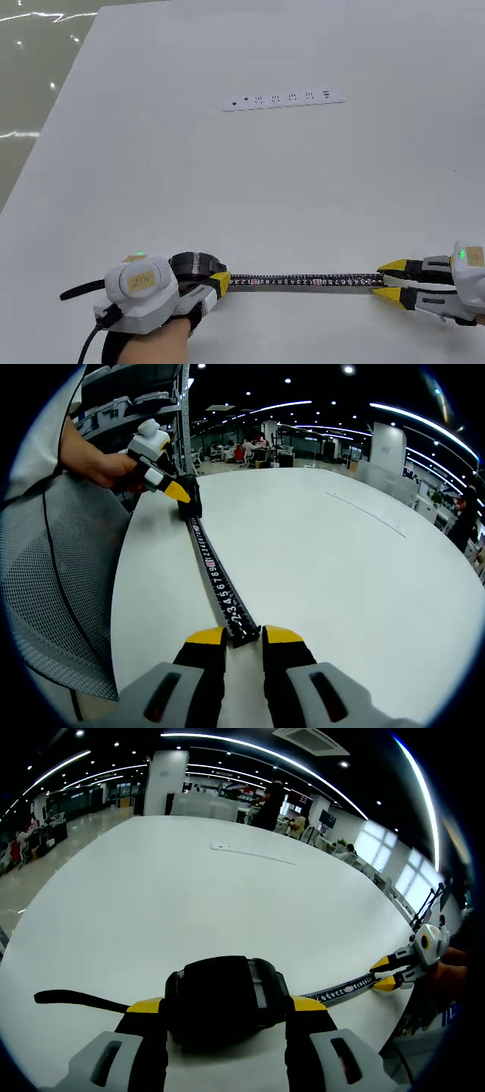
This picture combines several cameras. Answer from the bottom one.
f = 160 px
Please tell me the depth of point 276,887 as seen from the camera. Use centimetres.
Roughly 34.2 cm.
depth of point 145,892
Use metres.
0.230 m from the camera.
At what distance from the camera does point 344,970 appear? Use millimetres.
Maybe 209 mm.
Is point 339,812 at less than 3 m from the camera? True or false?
False.
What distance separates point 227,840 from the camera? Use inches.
That's 20.5 in.
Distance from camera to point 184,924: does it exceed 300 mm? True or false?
False.
